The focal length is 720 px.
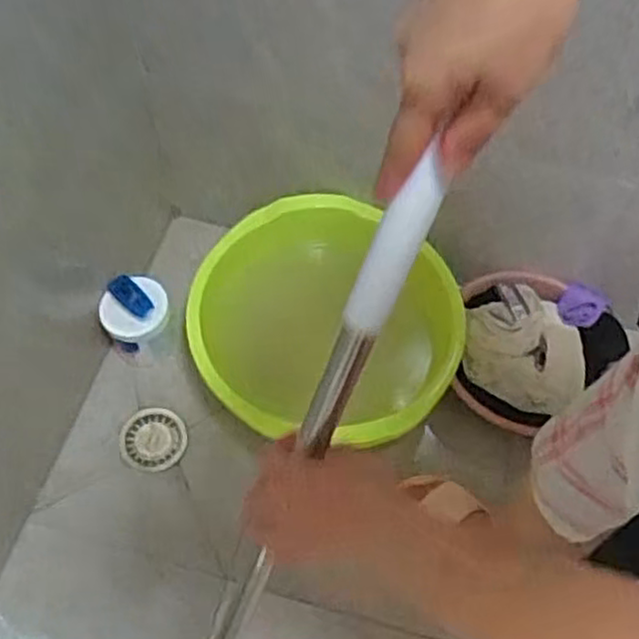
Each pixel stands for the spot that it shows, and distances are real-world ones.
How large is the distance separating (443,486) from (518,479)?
13.6cm

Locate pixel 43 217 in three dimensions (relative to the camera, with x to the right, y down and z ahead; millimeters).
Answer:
(-408, -151, 1068)

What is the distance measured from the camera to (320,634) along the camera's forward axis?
1083 mm

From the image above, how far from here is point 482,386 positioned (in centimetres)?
120.8

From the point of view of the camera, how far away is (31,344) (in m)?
1.105

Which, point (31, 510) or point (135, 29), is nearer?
point (135, 29)

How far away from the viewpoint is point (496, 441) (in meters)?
1.230

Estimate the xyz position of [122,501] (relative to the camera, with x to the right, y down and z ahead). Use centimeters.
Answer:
(-31.8, 29.4, 117.2)

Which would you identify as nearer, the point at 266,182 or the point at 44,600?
the point at 44,600

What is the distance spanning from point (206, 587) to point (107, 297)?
49.8 centimetres

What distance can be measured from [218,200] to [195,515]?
54.3cm

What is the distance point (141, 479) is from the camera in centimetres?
119.8

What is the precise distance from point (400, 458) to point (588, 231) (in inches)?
19.11

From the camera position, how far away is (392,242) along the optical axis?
38.2 centimetres

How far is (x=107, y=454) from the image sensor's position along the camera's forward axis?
3.964ft

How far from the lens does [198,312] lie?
1.172m

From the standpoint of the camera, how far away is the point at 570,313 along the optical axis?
4.185 ft

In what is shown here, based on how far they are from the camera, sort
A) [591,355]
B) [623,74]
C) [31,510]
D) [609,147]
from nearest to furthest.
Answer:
[623,74] → [609,147] → [31,510] → [591,355]

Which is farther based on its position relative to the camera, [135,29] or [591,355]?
[591,355]

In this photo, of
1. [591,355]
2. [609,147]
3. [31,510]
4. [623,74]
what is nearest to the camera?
[623,74]

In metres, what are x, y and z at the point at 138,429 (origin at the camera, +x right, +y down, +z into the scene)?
(-0.309, 0.188, 1.236)

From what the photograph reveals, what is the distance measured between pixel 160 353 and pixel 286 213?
34.0cm

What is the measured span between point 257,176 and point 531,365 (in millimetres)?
575
